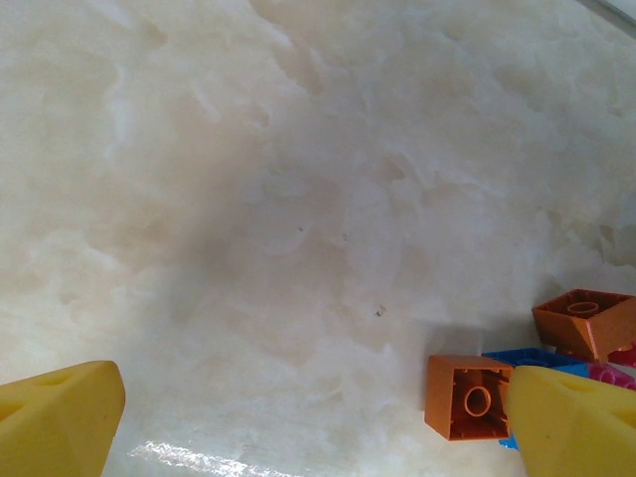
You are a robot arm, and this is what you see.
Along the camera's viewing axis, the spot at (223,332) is one hundred sixty-six millimetres out.
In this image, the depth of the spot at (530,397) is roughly eighty-six millimetres.
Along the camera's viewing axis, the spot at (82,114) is one hundred fifty-six millimetres out.
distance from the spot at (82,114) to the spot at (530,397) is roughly one hundred seventy-nine millimetres
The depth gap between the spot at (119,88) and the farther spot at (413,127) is thirty-one millimetres.
